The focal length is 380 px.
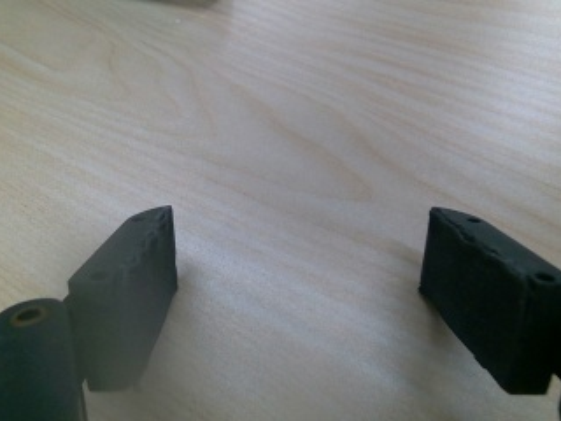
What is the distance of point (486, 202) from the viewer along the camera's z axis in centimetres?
12.1

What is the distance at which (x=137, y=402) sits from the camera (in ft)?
0.30

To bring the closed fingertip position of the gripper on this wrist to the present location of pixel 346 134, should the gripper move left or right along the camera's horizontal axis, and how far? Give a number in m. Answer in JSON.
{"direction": "right", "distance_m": 0.018}

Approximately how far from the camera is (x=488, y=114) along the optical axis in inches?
5.50

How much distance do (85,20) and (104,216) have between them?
0.10 m

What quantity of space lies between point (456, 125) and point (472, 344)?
86 mm

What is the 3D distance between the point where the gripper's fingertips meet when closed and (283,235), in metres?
0.004

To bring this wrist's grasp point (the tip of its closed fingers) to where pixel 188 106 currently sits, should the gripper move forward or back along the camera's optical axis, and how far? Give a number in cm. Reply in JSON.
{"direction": "forward", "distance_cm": 2.6}

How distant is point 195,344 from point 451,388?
0.212 feet

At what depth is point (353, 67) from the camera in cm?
15.1

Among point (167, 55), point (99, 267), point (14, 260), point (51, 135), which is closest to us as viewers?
point (99, 267)

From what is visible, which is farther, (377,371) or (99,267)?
(377,371)

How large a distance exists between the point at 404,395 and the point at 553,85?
131 mm

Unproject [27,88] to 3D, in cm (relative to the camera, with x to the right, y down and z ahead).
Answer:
(-9.7, -4.7, 14.1)

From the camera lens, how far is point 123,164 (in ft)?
0.41

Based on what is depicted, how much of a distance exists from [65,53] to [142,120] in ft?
0.17

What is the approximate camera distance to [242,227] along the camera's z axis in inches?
4.53

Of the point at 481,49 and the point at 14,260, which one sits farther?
the point at 481,49

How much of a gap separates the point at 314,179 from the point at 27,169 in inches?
3.76

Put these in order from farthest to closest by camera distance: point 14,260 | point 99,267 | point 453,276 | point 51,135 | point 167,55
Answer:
1. point 167,55
2. point 51,135
3. point 14,260
4. point 453,276
5. point 99,267

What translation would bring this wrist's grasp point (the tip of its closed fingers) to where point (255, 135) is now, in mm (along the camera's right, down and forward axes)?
(-13, -32, 20)

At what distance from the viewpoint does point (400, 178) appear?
12.5 cm

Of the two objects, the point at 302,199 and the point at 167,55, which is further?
the point at 167,55

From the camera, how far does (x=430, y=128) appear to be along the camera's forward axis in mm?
136

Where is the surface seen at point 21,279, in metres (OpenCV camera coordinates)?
(-0.073, 0.020, 0.105)

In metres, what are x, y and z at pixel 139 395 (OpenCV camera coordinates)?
(-0.035, 0.045, 0.092)

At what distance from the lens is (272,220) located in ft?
0.38
